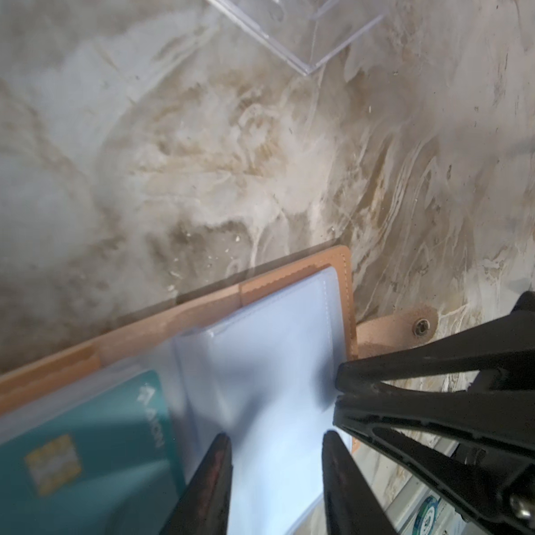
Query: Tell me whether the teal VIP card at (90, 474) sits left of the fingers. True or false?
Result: True.
